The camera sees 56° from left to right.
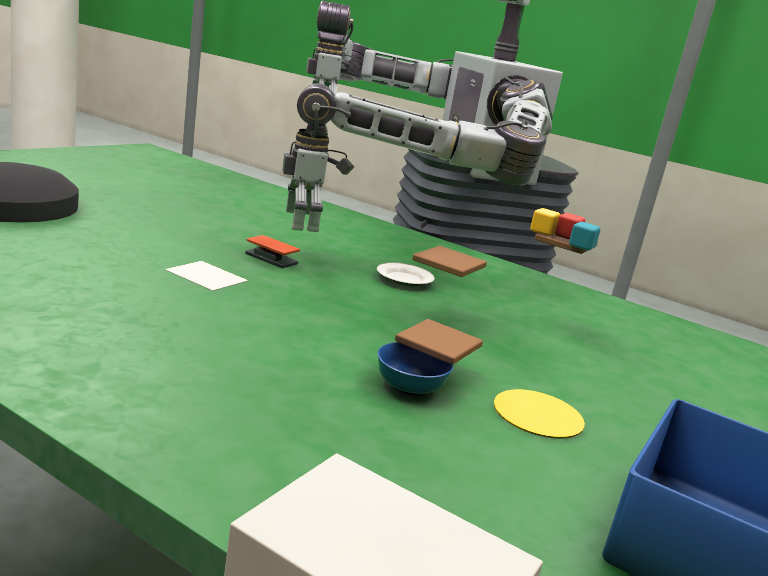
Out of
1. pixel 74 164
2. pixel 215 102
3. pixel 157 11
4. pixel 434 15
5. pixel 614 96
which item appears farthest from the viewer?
pixel 215 102

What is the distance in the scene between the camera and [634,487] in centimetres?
72.0

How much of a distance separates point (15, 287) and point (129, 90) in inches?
236.58

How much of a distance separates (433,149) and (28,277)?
74.3cm

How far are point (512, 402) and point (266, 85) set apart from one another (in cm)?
515.8

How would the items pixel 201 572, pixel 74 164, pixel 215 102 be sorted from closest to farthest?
pixel 201 572
pixel 74 164
pixel 215 102

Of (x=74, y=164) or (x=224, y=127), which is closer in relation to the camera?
(x=74, y=164)

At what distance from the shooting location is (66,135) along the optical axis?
443.2cm

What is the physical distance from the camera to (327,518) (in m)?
0.622

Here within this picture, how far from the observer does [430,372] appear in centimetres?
107.6

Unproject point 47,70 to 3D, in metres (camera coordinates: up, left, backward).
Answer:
(1.260, 1.950, -4.218)

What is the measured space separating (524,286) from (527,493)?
0.800 metres

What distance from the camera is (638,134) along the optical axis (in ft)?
9.705

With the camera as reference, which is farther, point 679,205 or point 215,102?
point 215,102

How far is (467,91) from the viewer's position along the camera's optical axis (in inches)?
77.27

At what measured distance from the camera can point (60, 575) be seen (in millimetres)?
1624

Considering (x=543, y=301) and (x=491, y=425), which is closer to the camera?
(x=491, y=425)

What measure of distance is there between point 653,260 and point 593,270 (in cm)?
37.6

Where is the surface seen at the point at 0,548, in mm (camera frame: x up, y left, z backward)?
(-597, 879, -1668)

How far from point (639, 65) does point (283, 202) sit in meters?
1.743

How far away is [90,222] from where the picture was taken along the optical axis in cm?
150.4

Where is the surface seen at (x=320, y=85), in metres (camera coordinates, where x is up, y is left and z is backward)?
(0.378, 0.118, -1.358)

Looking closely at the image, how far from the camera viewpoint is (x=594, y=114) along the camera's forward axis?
9.957ft
